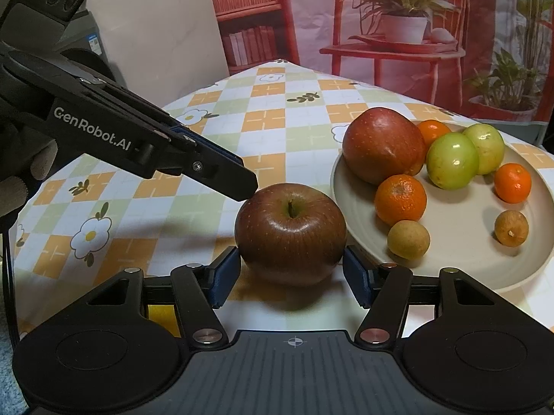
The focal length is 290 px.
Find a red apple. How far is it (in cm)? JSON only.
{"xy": [290, 230], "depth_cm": 12.9}
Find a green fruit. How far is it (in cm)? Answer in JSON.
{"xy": [452, 161], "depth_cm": 19.5}
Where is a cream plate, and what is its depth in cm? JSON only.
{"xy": [458, 219], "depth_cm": 19.3}
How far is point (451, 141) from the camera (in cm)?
20.1
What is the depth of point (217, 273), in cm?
10.6
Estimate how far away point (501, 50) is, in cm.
66.1
